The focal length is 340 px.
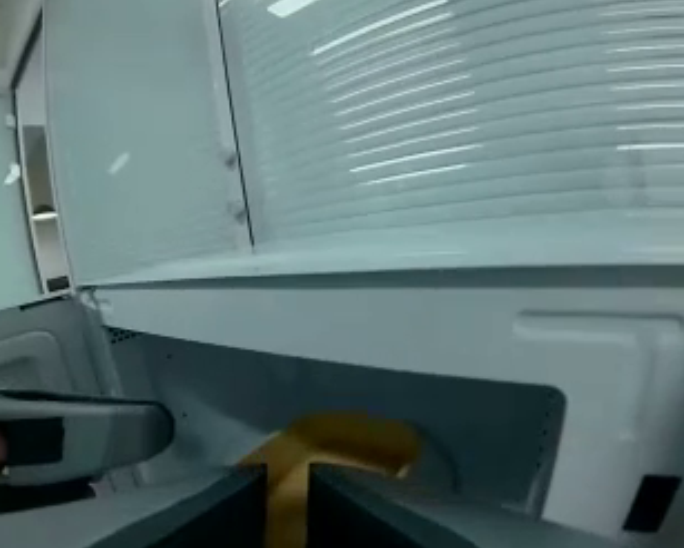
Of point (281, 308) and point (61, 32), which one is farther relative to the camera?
point (61, 32)

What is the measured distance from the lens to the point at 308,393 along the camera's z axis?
441mm

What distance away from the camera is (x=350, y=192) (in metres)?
0.47

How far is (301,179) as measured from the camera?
1.673 ft

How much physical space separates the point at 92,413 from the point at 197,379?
211 mm

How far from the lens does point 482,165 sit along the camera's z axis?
384 millimetres

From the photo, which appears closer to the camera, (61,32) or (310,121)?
(310,121)

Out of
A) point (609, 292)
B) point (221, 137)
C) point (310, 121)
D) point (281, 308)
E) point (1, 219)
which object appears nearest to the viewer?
point (609, 292)

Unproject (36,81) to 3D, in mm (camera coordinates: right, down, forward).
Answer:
(-1866, -1286, 1472)

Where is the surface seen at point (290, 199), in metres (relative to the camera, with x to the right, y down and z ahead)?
(-0.080, -0.120, 0.527)

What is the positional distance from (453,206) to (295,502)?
1.207ft

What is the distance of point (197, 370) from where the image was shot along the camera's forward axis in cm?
31.1

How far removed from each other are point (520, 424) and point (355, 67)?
0.49 meters

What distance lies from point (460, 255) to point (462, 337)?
2.4 centimetres

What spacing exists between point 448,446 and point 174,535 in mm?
328

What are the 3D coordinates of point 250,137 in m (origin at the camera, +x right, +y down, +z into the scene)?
(-0.151, -0.237, 0.544)

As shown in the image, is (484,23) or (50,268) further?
(50,268)

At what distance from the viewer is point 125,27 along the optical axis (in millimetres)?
699

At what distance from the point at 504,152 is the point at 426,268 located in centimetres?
35.0

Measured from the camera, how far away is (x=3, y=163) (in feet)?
5.29

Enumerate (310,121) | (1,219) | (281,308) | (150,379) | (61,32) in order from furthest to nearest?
(1,219) > (61,32) > (310,121) > (150,379) > (281,308)

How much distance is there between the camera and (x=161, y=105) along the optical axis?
0.66 metres

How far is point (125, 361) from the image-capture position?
0.23 metres
